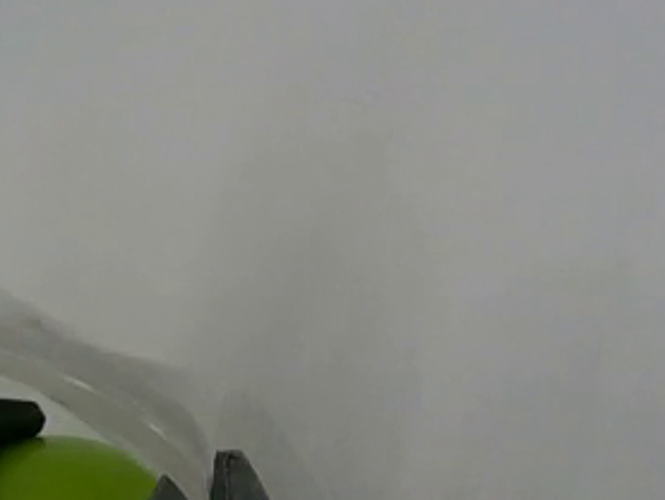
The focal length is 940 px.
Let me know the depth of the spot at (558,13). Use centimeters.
In this image, the depth of the spot at (558,13) is roughly 43.1cm.
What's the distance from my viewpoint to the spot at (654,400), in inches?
The spot at (654,400) is at a depth of 14.4in.
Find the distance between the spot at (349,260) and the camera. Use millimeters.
From the viewpoint of this photo, the spot at (349,260) is 400mm away.
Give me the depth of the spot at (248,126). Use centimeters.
The depth of the spot at (248,126) is 43.0cm.
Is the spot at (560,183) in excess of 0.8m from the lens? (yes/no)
no
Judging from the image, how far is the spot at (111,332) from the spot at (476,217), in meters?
The actual distance between the spot at (111,332) and the spot at (476,217) is close to 0.162m.
